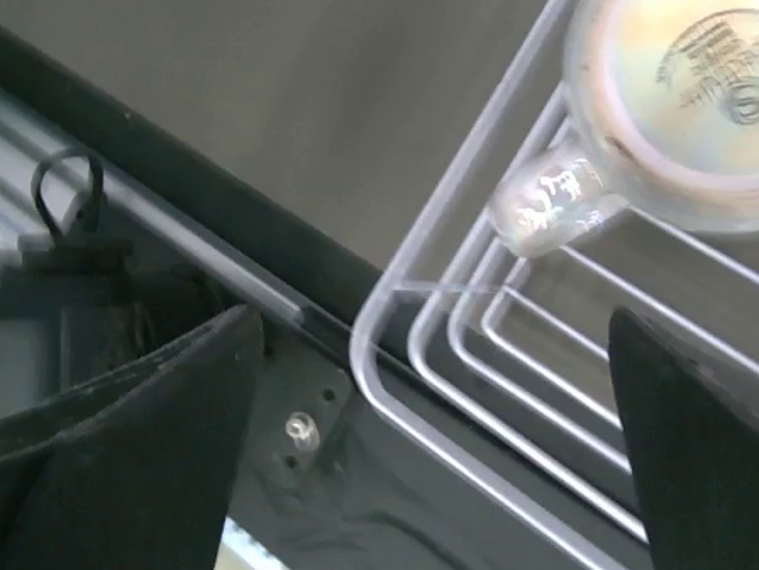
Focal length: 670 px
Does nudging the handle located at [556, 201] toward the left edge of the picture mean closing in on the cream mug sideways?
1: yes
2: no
2: no
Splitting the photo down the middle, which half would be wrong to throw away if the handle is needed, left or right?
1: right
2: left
1: right
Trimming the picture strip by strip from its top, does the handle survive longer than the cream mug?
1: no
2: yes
2: yes
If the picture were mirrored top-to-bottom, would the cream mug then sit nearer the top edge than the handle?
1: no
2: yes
1: no
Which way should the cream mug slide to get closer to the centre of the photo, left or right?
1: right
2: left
2: left
